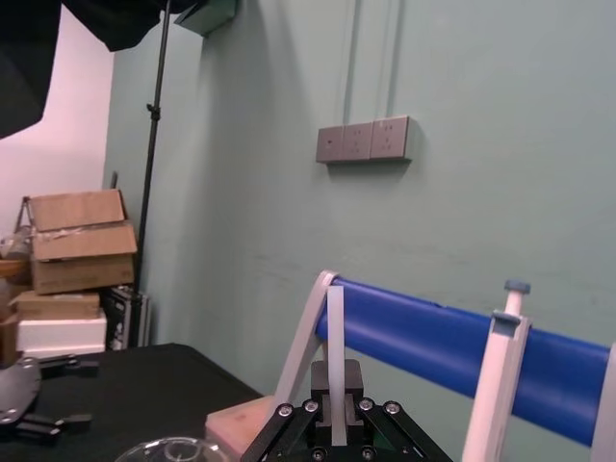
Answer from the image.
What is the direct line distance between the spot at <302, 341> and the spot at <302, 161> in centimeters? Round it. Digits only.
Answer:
72
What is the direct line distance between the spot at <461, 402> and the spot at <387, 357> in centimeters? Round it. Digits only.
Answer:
44
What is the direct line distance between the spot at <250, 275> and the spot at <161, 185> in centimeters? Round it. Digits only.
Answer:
85
